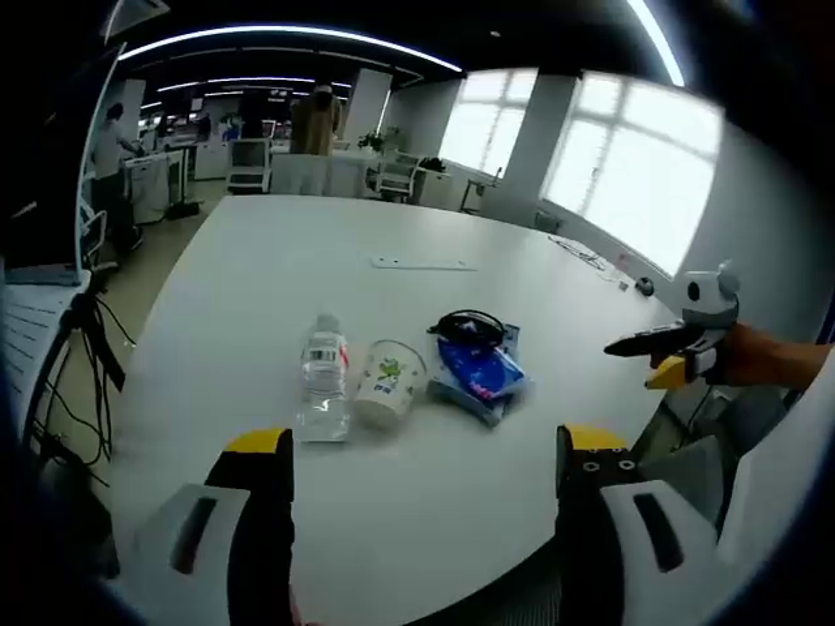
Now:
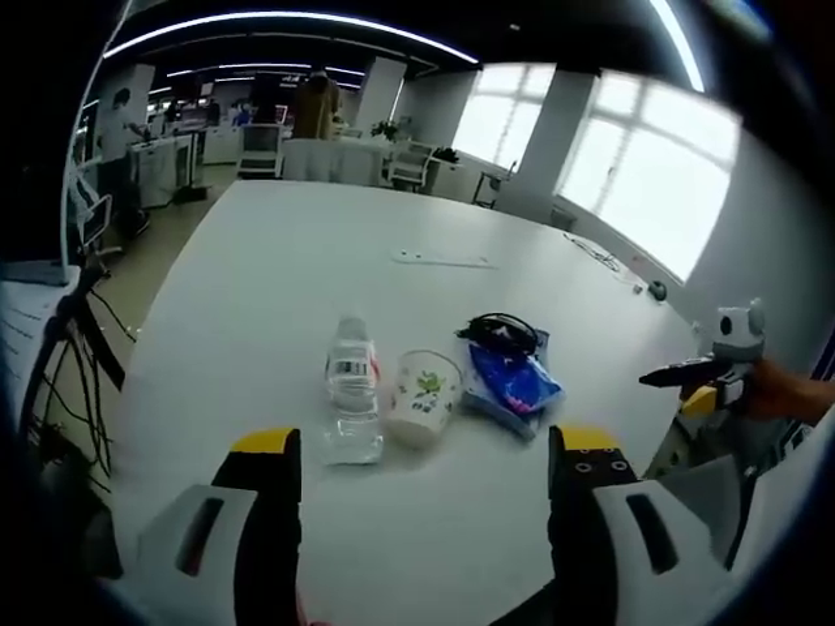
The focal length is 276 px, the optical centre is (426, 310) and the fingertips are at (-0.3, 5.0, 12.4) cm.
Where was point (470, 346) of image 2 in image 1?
[438, 340]
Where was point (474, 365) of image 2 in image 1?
[441, 357]
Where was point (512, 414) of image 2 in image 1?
[476, 400]
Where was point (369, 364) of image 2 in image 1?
[338, 352]
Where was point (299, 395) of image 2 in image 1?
[278, 383]
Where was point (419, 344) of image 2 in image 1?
[385, 336]
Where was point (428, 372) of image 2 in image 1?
[390, 358]
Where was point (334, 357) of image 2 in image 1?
[308, 348]
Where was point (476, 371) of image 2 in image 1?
[443, 362]
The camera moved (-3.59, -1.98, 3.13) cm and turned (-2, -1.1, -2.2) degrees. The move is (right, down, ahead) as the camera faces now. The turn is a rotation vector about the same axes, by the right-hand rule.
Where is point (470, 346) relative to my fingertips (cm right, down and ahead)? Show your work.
Same point in image 1: (438, 340)
Lens distortion: small
Without the rotation = (438, 340) rotated by (2, 1.1, 2.2) degrees = (442, 331)
Disparity in x = 442 - 470 = -28 px
Pixels from centre = 442 - 426 = 16 px
Depth = (focal length · move right - pixels from centre · move ahead) / disparity = (276 · (-3.59) - 16 · 3.13) / (-28) = (-990.84 - 50.08) / (-28) = -1040.92 / (-28) = 37.2 cm
Right of the camera = (x - centre x) · depth / focal length = (470 - 426) · 37.2 / 276 = 5.9 cm
Down from the camera = (y - centre y) · depth / focal length = (346 - 310) · 37.2 / 276 = 4.9 cm
From the fingertips = (right, down, depth) - fingertips = (5.9, 4.9, 37.2) - (-0.3, 5.0, 12.4) = (6.2, -0.1, 24.8) cm
If I closed now, would that point be between the fingertips? no
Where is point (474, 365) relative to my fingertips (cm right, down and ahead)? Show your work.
Same point in image 1: (441, 357)
Lens distortion: small
Without the rotation = (441, 357) rotated by (2, 1.1, 2.2) degrees = (445, 348)
Disparity in x = 445 - 474 = -29 px
Pixels from centre = 445 - 426 = 19 px
Depth = (focal length · move right - pixels from centre · move ahead) / disparity = (276 · (-3.59) - 19 · 3.13) / (-29) = (-990.84 - 59.47) / (-29) = -1050.31 / (-29) = 36.2 cm
Right of the camera ≈ 6.4 cm
Down from the camera ≈ 7.4 cm
From the fingertips = (right, down, depth) - fingertips = (6.4, 7.4, 36.2) - (-0.3, 5.0, 12.4) = (6.7, 2.4, 23.8) cm
If I closed now, would that point be between the fingertips? no
